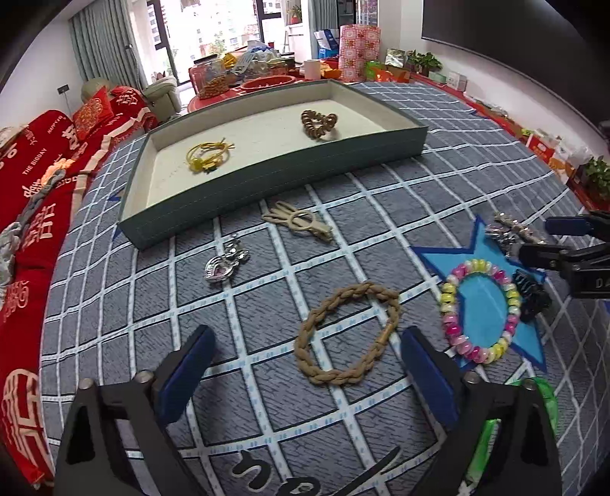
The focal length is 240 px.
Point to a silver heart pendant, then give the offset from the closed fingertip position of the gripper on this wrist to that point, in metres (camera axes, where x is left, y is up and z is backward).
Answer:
(225, 263), offset (0.053, 0.033, -0.016)

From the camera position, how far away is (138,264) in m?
0.155

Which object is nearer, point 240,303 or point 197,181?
point 240,303

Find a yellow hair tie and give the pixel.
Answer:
(208, 155)

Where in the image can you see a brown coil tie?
(318, 122)

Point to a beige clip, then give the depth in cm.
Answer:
[301, 223], 16.1 cm

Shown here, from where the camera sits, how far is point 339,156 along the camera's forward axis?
6.97 inches

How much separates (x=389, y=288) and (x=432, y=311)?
0.030 metres

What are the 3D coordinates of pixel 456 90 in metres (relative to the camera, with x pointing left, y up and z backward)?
(-1.278, 1.468, -1.319)

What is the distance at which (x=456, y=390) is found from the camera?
0.061 metres

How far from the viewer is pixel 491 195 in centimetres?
17.7

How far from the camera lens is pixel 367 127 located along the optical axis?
248mm

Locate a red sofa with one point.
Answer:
[34,229]

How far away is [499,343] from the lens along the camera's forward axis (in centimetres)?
10.0

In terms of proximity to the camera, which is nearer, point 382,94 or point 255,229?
point 255,229

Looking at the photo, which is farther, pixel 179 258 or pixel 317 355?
pixel 179 258

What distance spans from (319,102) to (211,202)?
26.5cm

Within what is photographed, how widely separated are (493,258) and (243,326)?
18.1 centimetres

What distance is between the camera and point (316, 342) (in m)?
0.118

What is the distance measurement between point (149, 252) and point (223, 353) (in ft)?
0.362

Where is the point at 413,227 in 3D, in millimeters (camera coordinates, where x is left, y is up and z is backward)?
(-77, 24, -158)

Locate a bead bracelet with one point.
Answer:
(480, 311)

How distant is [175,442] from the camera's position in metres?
0.085
